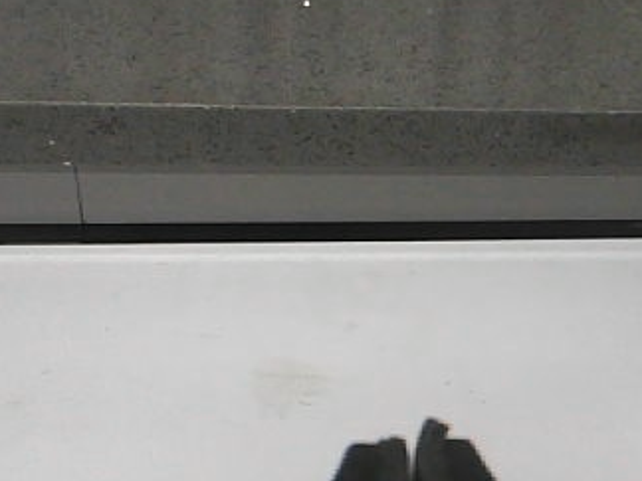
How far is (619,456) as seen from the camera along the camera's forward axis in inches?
18.42

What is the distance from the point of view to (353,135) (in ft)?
1.872

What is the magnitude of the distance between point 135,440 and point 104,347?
0.073 m

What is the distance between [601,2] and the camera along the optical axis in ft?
2.312

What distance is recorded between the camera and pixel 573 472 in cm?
46.0

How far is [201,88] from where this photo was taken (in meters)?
0.576

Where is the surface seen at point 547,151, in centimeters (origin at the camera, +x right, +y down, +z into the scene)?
(13.7, -5.4, 58.1)

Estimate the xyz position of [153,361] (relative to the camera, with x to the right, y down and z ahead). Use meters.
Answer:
(-0.088, 0.064, 0.523)

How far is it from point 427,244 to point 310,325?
0.110 meters

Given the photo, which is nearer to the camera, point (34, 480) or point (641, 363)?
point (34, 480)

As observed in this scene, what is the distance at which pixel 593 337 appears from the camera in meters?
0.542

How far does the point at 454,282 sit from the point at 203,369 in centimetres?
16.3

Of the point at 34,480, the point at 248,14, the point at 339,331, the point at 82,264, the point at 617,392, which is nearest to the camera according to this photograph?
the point at 34,480

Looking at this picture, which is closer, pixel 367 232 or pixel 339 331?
pixel 339 331

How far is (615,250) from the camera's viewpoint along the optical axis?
61.2cm

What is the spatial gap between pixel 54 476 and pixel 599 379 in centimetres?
28.1

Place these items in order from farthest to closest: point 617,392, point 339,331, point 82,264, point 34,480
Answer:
1. point 82,264
2. point 339,331
3. point 617,392
4. point 34,480

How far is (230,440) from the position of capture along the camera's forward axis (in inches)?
18.74

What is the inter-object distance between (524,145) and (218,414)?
0.792 ft

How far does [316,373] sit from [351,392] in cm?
2.4

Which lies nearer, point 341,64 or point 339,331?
point 339,331

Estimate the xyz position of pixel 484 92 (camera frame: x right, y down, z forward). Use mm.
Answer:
(99, -90, 584)

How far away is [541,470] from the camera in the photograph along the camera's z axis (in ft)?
1.512
